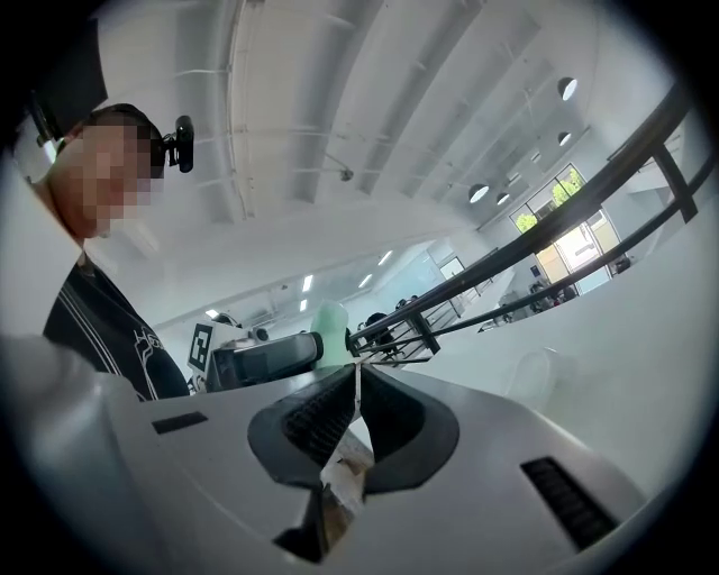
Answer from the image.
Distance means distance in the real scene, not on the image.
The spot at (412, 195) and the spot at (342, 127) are 3.10 metres apart.
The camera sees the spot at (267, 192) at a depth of 2.56 metres.
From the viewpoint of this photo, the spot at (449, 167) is 4.10 metres away.
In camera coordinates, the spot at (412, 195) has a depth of 4.65 metres.
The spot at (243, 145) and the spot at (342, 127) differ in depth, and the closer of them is the spot at (243, 145).
